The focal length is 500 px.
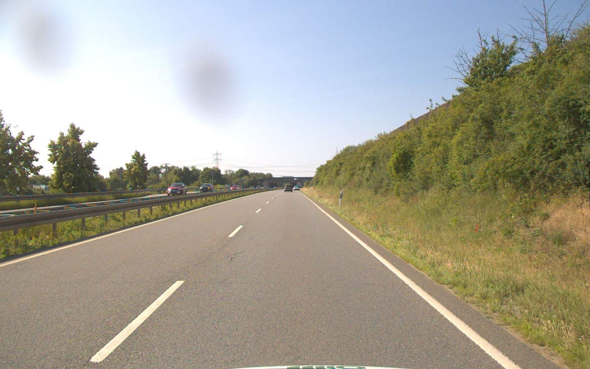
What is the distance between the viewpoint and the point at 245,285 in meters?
7.39

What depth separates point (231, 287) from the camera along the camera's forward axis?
722 centimetres

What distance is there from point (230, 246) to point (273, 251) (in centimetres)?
144

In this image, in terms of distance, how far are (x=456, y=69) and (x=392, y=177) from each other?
22.0 feet

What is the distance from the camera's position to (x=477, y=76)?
2559 centimetres

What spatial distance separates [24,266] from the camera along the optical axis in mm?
9112

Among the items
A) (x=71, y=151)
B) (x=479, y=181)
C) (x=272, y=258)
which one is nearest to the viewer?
(x=272, y=258)

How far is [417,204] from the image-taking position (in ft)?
72.8

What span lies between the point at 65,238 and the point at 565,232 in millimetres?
13075

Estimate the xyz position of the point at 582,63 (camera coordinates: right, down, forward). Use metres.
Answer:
(8.02, -3.19, 14.07)

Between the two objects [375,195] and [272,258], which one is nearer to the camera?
[272,258]

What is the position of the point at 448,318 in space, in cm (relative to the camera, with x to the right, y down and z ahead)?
(172, 151, 575)

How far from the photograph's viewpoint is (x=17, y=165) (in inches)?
1445

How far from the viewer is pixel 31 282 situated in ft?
25.2

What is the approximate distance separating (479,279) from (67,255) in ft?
27.0

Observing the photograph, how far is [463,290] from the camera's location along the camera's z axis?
6977 millimetres

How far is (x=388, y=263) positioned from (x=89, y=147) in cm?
5008

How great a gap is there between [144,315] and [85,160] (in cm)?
5080

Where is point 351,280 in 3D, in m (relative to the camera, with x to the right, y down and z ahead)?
(0.81, 1.50, 7.87)

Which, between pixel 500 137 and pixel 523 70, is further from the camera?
pixel 523 70

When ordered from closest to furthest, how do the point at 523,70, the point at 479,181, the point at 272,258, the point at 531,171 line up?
the point at 272,258 < the point at 531,171 < the point at 479,181 < the point at 523,70

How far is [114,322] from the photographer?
5.46 metres

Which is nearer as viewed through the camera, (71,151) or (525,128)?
(525,128)
